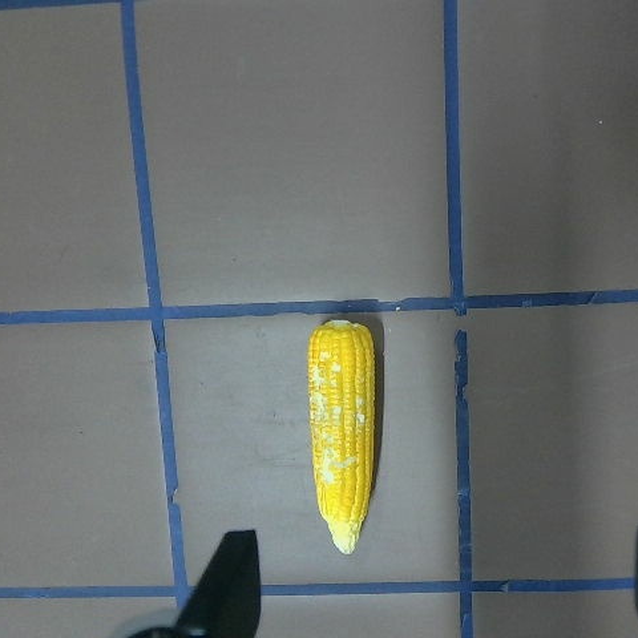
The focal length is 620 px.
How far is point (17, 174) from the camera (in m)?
0.475
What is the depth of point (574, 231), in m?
0.469
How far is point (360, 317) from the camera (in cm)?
48.4
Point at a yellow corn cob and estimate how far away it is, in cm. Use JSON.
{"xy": [342, 375], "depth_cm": 43.9}
